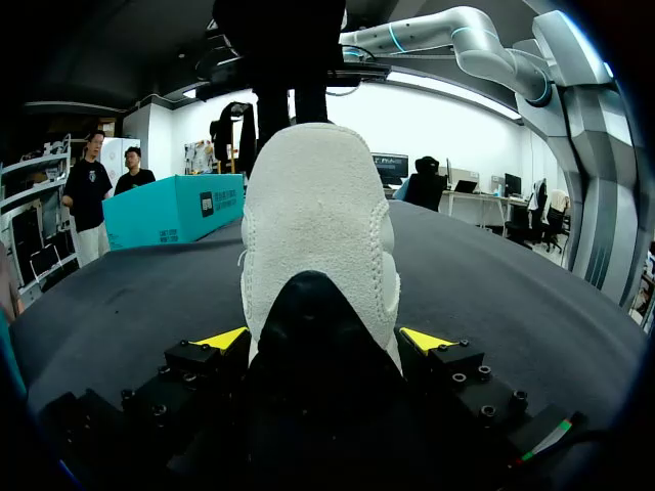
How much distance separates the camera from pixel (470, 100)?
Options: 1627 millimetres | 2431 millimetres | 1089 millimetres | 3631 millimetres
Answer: 2431 millimetres
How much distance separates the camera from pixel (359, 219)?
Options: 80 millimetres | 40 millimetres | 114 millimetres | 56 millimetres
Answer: 80 millimetres
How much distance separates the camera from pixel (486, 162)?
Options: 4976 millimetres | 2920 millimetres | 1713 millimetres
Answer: 2920 millimetres
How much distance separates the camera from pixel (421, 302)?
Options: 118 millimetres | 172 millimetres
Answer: 172 millimetres
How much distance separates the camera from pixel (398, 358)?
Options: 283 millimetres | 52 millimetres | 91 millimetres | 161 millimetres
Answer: 91 millimetres
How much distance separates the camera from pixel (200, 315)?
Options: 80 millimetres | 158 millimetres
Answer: 158 millimetres
